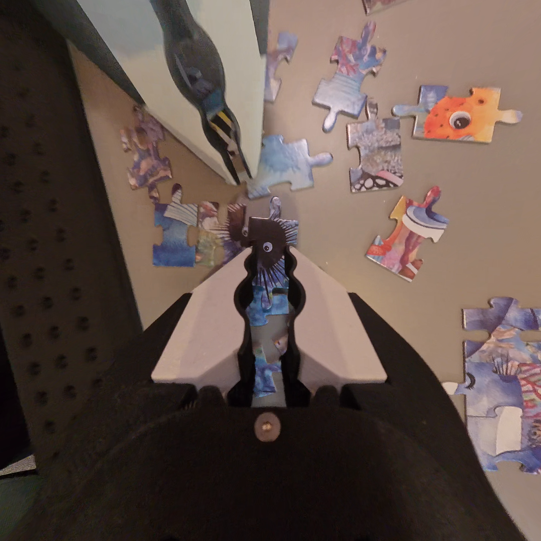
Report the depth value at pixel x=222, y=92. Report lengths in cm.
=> 11.5 centimeters
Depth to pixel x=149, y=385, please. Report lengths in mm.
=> 61 millimeters
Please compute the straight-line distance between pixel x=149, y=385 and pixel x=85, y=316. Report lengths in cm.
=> 13.6 centimeters
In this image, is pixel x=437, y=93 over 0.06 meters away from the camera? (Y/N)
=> Y
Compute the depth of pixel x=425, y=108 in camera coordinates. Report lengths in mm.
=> 149 millimeters
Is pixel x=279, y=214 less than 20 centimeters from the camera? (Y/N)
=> Y
